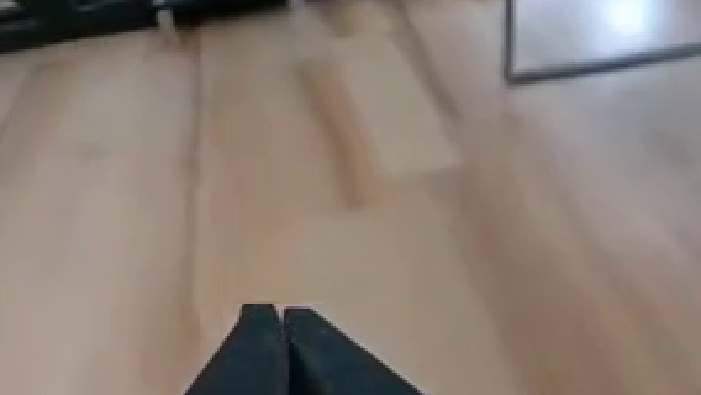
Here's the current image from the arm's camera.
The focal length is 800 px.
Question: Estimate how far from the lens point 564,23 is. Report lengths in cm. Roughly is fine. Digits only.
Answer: 56

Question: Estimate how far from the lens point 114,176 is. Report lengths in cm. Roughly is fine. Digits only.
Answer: 43

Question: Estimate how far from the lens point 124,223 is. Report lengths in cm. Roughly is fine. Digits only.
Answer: 39

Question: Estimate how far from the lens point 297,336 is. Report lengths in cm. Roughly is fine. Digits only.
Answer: 10

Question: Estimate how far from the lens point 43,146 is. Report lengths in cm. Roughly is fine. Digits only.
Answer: 47

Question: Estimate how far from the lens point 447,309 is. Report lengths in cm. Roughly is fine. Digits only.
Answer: 32

